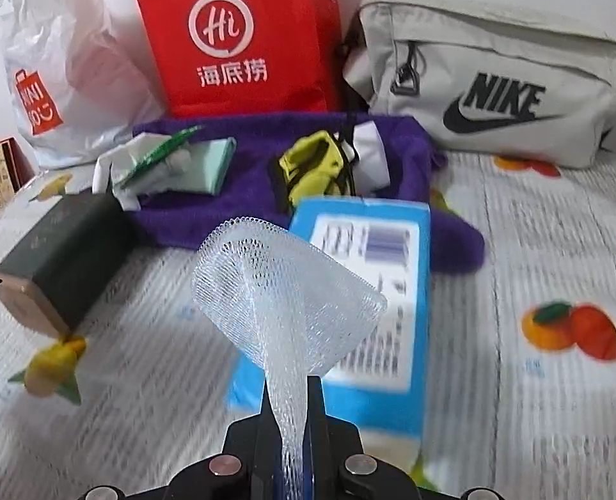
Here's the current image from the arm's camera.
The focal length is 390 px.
the spot at column 63, row 25 z-depth: 36.9 cm
nearer the camera, the spot at column 504, row 401 or the spot at column 274, row 498: The spot at column 274, row 498
the spot at column 460, row 336 camera depth: 24.1 cm
estimated 3D distance, the spot at column 405, row 128 to the spot at column 166, row 149: 24.9 cm
deeper of the spot at column 416, row 268 and the spot at column 405, row 128: The spot at column 405, row 128
3D dist the spot at column 460, row 336 to the spot at column 416, row 268: 6.9 cm
